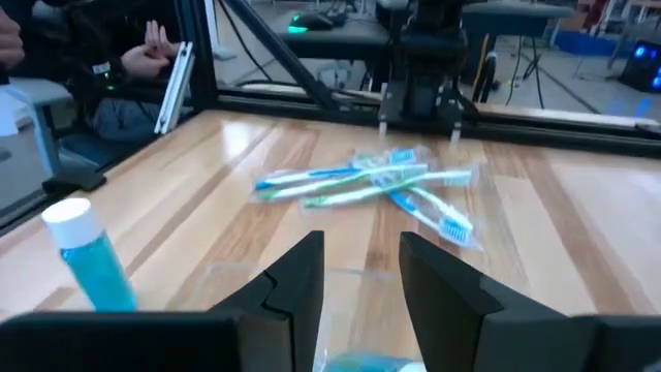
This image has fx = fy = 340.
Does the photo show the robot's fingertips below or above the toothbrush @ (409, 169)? below
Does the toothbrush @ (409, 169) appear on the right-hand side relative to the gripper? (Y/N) Y
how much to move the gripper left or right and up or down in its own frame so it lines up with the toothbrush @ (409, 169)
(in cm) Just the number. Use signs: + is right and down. [7.5, 5.6]
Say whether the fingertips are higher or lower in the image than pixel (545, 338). higher
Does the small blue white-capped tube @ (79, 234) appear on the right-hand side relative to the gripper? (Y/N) N
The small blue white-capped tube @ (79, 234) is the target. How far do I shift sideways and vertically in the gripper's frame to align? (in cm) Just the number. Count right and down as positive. [-15.3, 3.5]
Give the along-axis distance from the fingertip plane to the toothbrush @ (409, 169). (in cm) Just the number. 25.3
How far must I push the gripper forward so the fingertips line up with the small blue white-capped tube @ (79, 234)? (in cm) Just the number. 7.0
